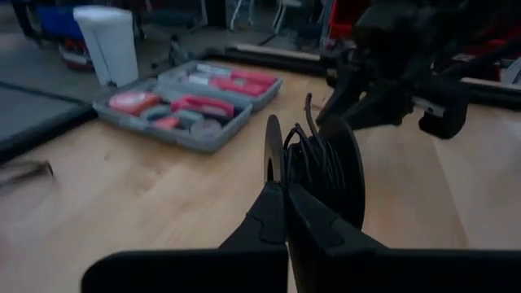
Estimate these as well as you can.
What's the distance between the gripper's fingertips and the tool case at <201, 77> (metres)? 0.427 m
